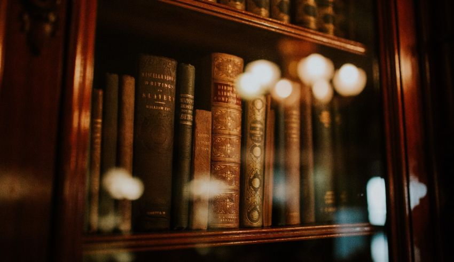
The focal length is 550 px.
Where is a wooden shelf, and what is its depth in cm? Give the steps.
Location: (218, 238)
Edge pixels: (83, 246), (376, 229)
Size in pixels = sqrt((376 - 83)^2 + (246 - 229)^2) = 293 px
True size ≈ 34.4 cm
Distance from the camera = focal length * true size / size in pixels = 550 * 34.4 / 293 = 64.6 cm
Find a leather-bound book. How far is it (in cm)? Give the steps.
Location: (153, 141)
Edge pixels: (151, 229), (155, 56)
Size in pixels = sqrt((155 - 151)^2 + (229 - 56)^2) = 173 px
True size ≈ 20.5 cm
Distance from the camera = focal length * true size / size in pixels = 550 * 20.5 / 173 = 65.2 cm
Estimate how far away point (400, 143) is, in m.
0.76
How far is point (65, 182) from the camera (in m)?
0.55
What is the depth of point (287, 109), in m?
0.79
